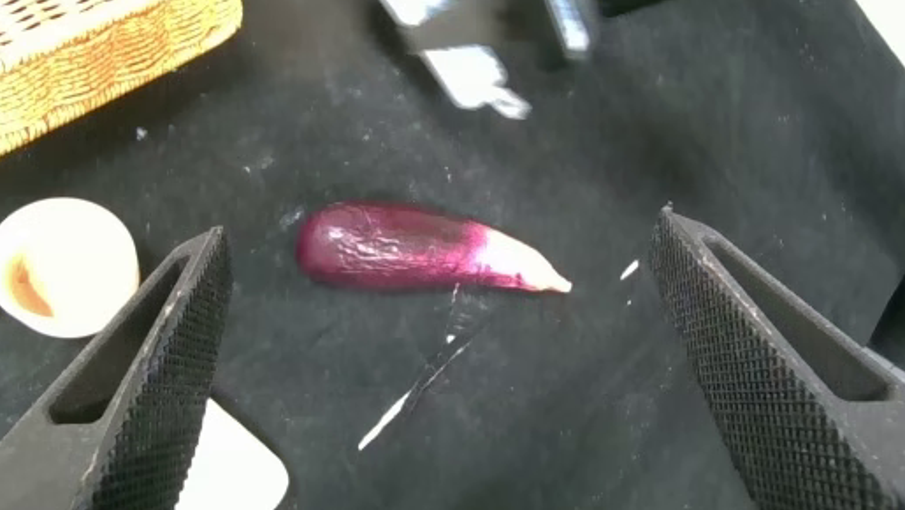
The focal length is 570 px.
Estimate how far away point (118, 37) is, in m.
0.259
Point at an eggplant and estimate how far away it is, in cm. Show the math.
Location: (424, 247)
Endpoints: (433, 286), (436, 212)
Size in the image = sqrt((436 - 433)^2 + (286 - 212)^2) = 74 px
Real size ≈ 4.0 cm
Depth = focal length * real size / size in the image = 570 * 4.0 / 74 = 30.8 cm
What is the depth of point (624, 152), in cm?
42.1
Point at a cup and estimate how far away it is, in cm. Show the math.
Location: (51, 264)
Endpoints: (21, 323), (64, 198)
Size in the image = sqrt((64 - 21)^2 + (323 - 198)^2) = 132 px
Real size ≈ 5.4 cm
Depth = focal length * real size / size in the image = 570 * 5.4 / 132 = 23.3 cm
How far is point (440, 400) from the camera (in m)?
0.315
